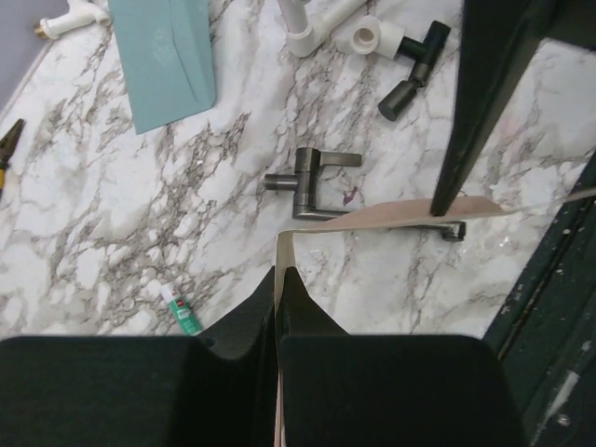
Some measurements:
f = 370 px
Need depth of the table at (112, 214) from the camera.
48.5cm or so.
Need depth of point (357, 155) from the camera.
42.9cm or so.
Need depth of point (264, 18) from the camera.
48.7cm or so.
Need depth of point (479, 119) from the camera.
11.3cm or so.
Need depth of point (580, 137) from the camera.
40.9cm or so.
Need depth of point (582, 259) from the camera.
39.5cm or so.
